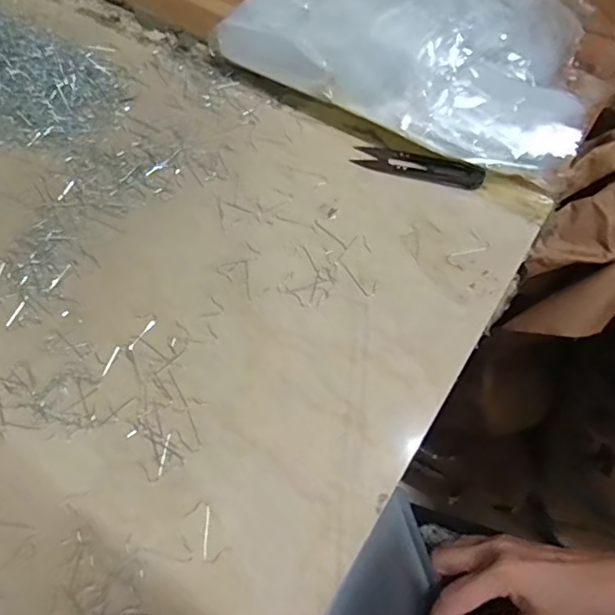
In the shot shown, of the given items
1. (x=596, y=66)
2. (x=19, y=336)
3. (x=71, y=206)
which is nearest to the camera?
(x=19, y=336)

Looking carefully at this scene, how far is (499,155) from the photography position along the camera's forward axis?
17.28 inches

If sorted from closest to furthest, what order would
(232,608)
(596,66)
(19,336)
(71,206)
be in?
1. (232,608)
2. (19,336)
3. (71,206)
4. (596,66)

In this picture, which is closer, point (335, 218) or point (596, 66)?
point (335, 218)

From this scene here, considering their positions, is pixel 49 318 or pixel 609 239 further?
pixel 609 239

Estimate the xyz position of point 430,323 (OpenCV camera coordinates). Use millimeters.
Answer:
(85, 10, 406)

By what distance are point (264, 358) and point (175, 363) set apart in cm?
6.2

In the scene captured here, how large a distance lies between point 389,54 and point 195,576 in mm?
404

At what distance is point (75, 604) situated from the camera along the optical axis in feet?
1.032

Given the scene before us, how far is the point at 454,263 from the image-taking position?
426 millimetres

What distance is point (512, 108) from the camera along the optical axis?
0.431 m

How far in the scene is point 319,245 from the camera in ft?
1.402

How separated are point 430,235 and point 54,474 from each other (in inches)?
12.58

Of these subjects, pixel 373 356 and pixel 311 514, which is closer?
pixel 311 514

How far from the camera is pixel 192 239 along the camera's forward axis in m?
0.421

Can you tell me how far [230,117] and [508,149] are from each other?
0.230m

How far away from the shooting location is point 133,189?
43.9 centimetres

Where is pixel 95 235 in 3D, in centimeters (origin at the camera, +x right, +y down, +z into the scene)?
(-16.9, -5.8, 41.8)

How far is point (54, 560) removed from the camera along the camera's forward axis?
0.323m

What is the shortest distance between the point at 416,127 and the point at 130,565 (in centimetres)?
37.6

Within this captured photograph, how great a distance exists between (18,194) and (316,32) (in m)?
0.286

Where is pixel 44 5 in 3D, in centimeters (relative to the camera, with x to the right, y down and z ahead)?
(-27.2, -31.3, 52.6)

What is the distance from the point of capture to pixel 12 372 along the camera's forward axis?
36.8 cm
